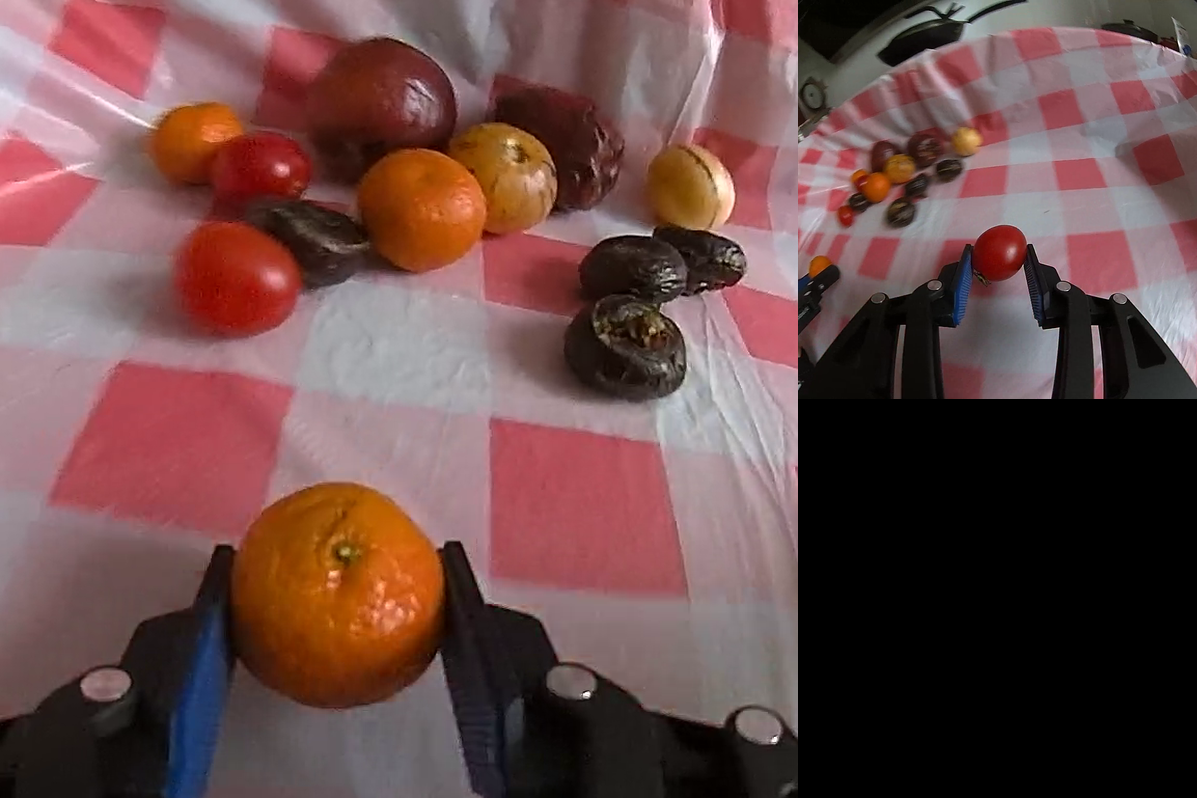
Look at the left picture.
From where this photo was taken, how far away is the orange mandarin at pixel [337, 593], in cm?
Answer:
About 9.4 cm.
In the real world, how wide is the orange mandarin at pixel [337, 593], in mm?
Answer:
Roughly 35 mm.
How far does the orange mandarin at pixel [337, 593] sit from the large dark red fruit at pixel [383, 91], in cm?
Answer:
I'd say 21.3 cm.
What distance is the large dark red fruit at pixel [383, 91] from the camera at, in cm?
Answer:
It's about 23.8 cm away.
